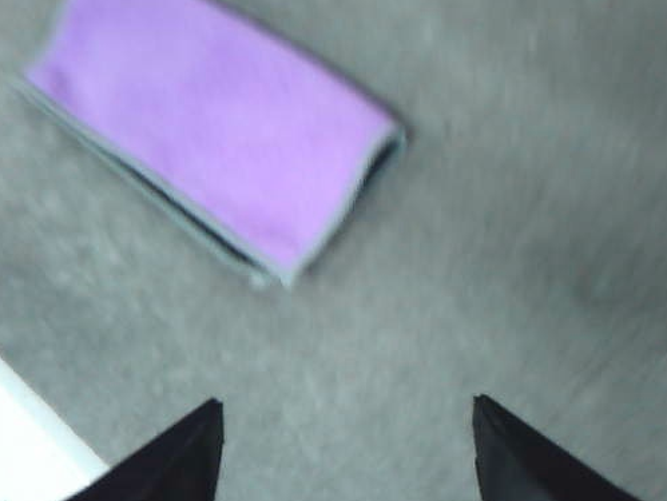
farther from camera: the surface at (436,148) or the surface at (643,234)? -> surface at (436,148)
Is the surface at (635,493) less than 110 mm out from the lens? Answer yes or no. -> no
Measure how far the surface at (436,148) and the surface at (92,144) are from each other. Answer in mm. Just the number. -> 212
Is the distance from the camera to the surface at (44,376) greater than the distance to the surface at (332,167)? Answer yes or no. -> yes
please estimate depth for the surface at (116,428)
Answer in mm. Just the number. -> 339
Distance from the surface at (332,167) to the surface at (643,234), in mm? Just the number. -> 148
